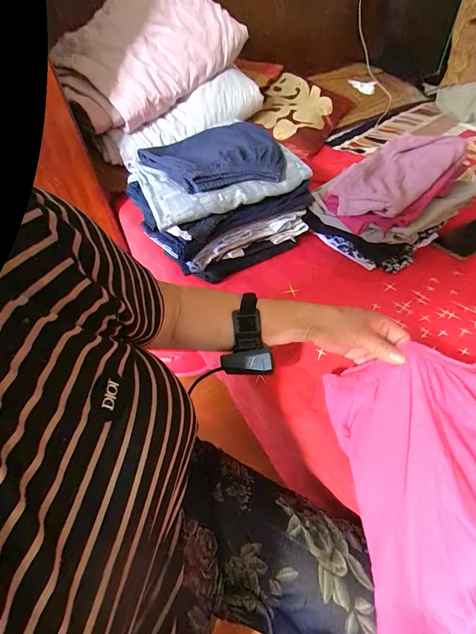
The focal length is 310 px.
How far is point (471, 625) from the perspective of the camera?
281 millimetres

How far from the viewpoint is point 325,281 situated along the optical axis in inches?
24.72

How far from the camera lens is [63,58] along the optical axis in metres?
0.83

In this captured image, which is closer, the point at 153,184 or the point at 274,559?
the point at 274,559

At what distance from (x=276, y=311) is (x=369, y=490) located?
0.23m

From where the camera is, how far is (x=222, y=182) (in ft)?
1.68

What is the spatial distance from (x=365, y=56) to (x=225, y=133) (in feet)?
3.81

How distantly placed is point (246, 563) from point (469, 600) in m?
0.21

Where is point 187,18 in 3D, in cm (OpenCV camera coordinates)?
(-12.6, -76.1, 79.6)

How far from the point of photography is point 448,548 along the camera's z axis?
30.6 centimetres

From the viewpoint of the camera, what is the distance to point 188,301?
0.42 meters

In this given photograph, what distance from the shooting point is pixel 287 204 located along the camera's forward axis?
60.9cm

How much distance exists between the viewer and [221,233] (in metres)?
0.56

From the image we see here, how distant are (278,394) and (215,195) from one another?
1.095 feet

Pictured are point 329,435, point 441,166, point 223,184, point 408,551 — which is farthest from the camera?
point 441,166

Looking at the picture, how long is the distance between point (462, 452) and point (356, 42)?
1592mm

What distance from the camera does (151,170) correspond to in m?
0.56

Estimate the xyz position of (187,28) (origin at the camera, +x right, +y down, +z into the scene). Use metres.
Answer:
(-0.126, -0.733, 0.791)

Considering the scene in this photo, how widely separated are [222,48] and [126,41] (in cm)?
26.2

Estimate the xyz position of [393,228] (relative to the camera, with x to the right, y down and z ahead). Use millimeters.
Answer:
(270, -153, 534)

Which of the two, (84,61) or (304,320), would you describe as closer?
(304,320)

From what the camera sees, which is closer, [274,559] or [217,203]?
[274,559]

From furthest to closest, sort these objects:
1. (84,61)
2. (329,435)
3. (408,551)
1. (84,61)
2. (329,435)
3. (408,551)
